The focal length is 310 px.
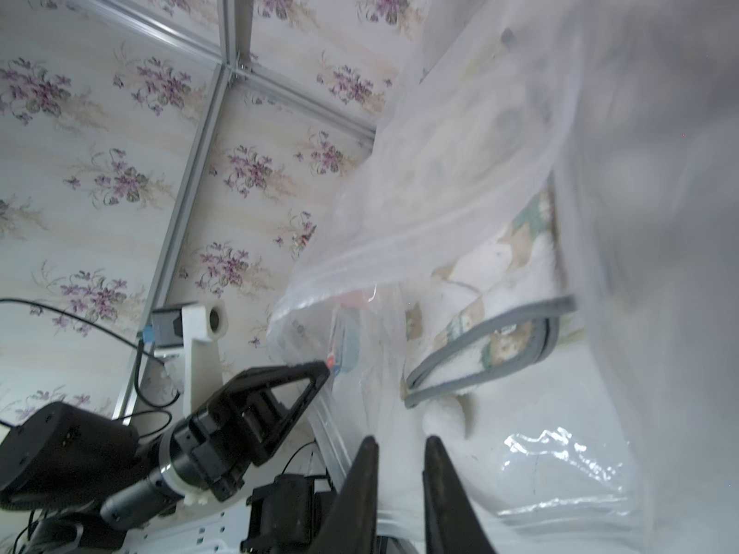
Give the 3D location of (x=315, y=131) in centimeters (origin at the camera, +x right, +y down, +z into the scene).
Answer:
(-14.2, -36.6, 85.1)

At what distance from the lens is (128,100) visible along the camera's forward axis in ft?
2.295

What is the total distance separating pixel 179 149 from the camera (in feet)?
2.387

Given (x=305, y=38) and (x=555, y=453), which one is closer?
(x=555, y=453)

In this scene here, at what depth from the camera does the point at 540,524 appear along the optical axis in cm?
21.3

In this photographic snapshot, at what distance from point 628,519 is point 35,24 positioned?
109.6cm

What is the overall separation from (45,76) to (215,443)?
0.806 meters

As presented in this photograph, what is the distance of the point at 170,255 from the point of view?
678mm

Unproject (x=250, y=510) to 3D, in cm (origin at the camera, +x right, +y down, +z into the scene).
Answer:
(-15.7, 29.0, 42.8)

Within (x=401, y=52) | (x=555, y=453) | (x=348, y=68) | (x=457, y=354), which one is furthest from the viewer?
(x=348, y=68)

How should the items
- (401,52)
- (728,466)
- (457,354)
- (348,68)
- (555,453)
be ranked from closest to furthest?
(728,466)
(555,453)
(457,354)
(401,52)
(348,68)

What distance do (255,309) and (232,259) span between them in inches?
4.77

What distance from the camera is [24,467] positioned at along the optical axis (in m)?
0.224

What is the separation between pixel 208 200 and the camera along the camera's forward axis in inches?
29.14

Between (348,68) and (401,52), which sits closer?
(401,52)

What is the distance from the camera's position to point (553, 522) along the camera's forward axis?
0.206 meters

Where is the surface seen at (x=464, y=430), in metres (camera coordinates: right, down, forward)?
(0.094, 0.139, 0.296)

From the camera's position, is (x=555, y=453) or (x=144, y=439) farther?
(x=144, y=439)

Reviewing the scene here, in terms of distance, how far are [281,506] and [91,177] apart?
687mm

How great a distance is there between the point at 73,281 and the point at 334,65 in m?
0.674

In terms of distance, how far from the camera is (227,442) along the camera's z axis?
258 millimetres

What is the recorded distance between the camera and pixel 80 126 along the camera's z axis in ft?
2.190

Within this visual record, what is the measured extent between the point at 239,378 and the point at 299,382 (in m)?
0.051
